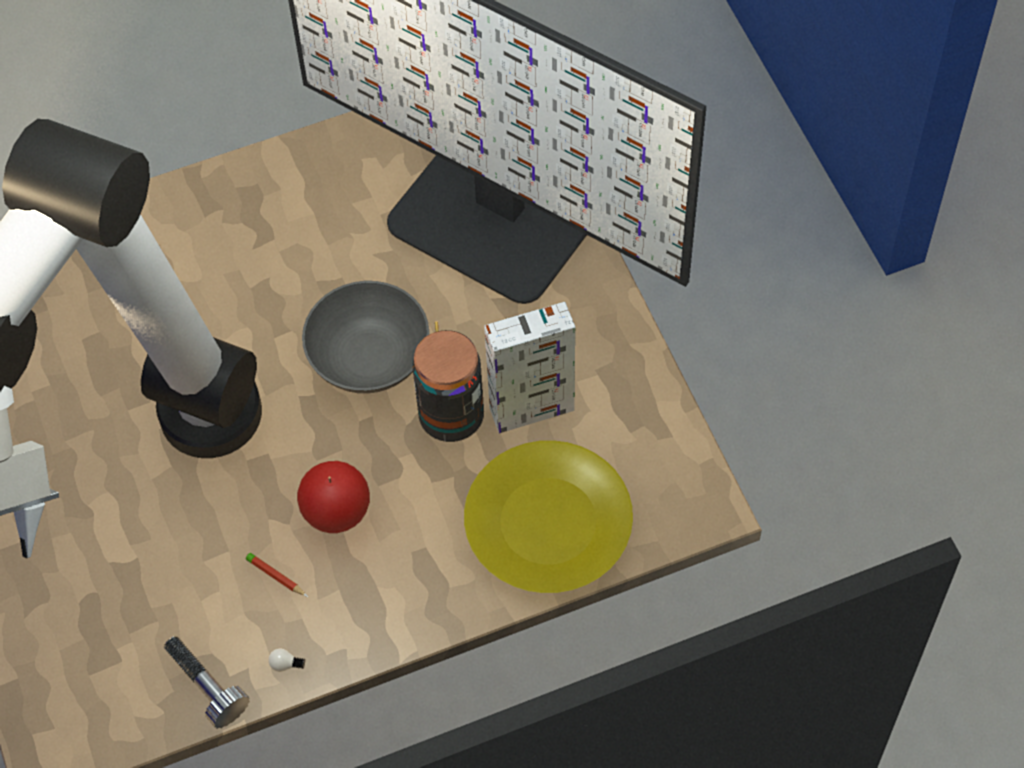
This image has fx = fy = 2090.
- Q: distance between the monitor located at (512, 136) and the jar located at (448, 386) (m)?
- about 0.30 m
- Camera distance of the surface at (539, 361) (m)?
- about 2.30 m
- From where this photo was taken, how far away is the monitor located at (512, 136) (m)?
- about 2.36 m
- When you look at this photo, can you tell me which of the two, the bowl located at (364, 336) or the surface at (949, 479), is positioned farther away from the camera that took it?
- the surface at (949, 479)
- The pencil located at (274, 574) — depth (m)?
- about 2.32 m
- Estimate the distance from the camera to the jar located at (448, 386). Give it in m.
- about 2.29 m
